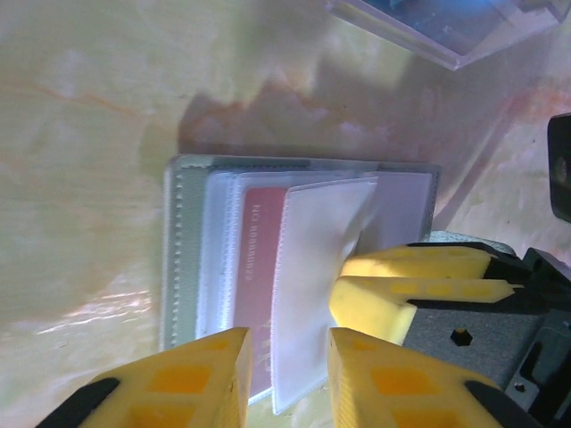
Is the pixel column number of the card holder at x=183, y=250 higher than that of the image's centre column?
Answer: no
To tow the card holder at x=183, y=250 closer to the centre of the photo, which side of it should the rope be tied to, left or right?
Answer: right
